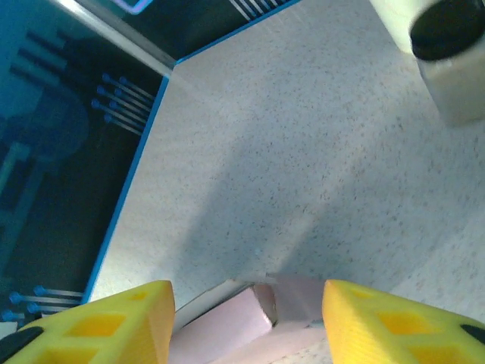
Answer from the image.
Q: Estimate the left/right move needed to align the gripper with the paper box at <255, 321>.
A: 0.5 cm right
Q: If I want the jaws centered on the paper box at <255, 321> vertically in the wrist view, how far up or down do I go?
A: 7.8 cm down
Q: How far past the fingertips, in the pointing direction, is the paper box at <255, 321>?
A: Approx. 5.3 cm
